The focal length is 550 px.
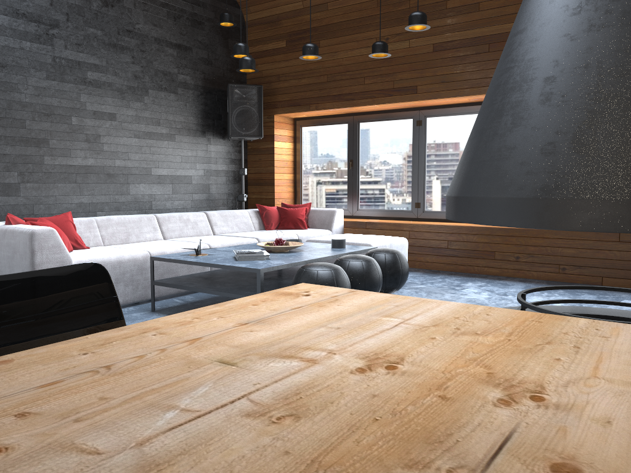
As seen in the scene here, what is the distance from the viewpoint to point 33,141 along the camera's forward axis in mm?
5353

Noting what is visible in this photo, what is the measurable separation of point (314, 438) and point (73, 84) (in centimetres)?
597

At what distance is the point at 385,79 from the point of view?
655 centimetres

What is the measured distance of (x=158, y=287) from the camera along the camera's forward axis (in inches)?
181

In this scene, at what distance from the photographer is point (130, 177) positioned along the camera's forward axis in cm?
629

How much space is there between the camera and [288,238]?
604 centimetres

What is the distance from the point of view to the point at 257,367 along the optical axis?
2.46 ft

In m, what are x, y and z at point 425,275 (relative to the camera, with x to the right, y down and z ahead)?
(1.20, 0.44, 5.97)

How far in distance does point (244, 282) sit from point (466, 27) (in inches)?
151

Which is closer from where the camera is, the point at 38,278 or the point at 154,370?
the point at 154,370

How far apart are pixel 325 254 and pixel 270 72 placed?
4.02 metres

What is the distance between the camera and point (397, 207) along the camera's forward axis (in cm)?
710

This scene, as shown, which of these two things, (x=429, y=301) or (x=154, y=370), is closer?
(x=154, y=370)

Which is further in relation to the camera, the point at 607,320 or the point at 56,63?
the point at 56,63

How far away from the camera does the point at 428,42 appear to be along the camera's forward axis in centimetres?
620

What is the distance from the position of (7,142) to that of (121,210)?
4.60ft

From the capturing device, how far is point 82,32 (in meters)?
5.72

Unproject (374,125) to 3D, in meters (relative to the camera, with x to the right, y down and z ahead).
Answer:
(0.78, -1.45, 7.20)

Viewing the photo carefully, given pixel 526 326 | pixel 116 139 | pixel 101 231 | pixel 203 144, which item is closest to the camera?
pixel 526 326

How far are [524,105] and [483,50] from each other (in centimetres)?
462

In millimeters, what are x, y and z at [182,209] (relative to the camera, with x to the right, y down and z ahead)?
(-1689, -334, 6950)

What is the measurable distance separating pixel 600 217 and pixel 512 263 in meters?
4.62

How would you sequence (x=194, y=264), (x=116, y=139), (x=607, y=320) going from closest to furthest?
(x=607, y=320) → (x=194, y=264) → (x=116, y=139)
